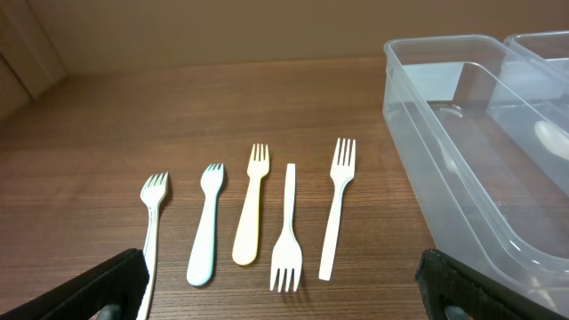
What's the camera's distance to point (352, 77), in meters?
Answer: About 0.518m.
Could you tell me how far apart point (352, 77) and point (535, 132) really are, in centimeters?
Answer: 28.2cm or so.
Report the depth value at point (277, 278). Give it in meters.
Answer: 0.248m from the camera.
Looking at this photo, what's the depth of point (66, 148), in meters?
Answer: Looks like 0.421m.
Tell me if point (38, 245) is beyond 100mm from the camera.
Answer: Yes
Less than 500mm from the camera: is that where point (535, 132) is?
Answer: Yes
